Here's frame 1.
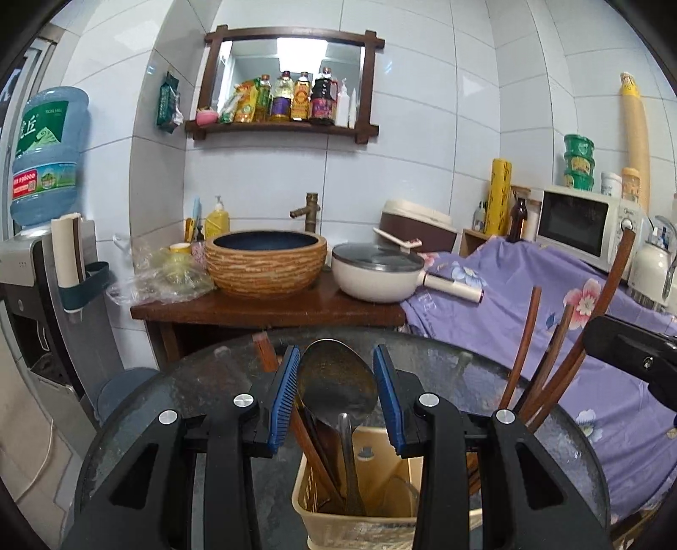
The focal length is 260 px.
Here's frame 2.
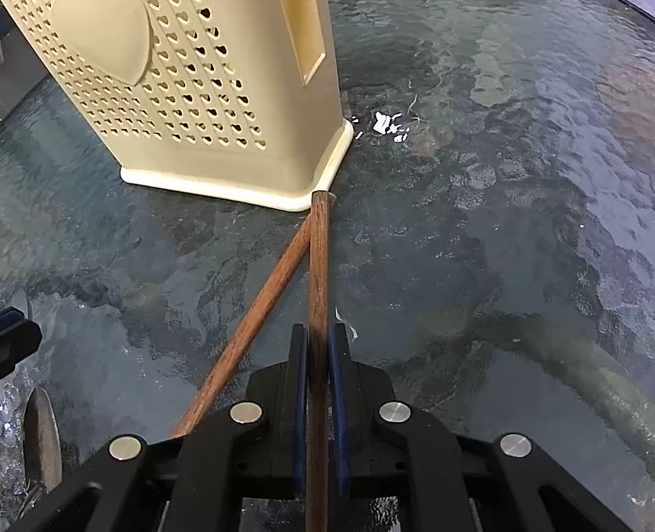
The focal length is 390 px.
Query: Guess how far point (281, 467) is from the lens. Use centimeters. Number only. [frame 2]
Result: 7.0
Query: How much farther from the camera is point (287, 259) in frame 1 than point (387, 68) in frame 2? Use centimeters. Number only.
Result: 41.9
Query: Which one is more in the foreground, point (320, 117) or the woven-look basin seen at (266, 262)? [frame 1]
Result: woven-look basin seen at (266, 262)
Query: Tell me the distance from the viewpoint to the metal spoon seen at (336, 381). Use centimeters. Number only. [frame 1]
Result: 12.1
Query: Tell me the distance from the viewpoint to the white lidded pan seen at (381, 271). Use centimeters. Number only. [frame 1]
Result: 66.9
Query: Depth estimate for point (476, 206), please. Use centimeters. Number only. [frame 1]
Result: 112.7
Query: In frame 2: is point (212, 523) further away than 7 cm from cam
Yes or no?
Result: no
